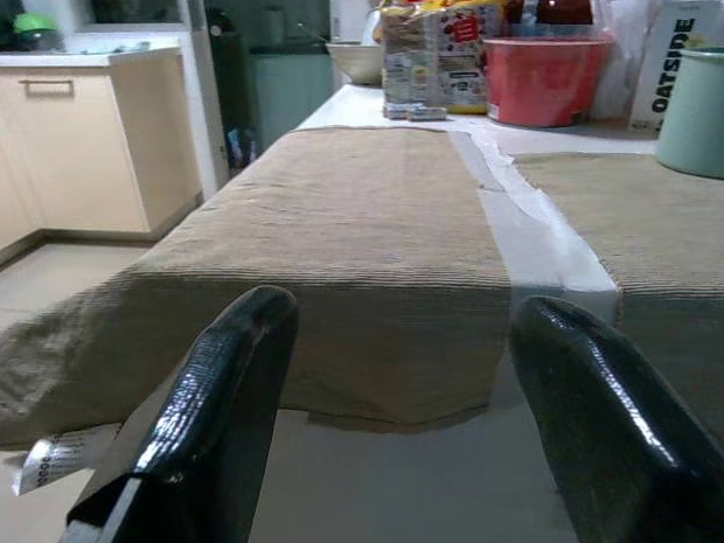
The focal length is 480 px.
What's the spatial distance between the spot at pixel (x=669, y=157) and the spot at pixel (x=6, y=405)? Report lengths in centimetres. Leave out the unit. -> 44.2
Let me check the distance from the spot at pixel (x=179, y=401) to the spot at pixel (x=409, y=194). Report lengths in centimetres. Leave out the unit. -> 25.1
Any idea how far the spot at pixel (x=620, y=110) is from the spot at pixel (x=103, y=375)? Report lengths in centimetres. Leave out the unit. -> 49.6
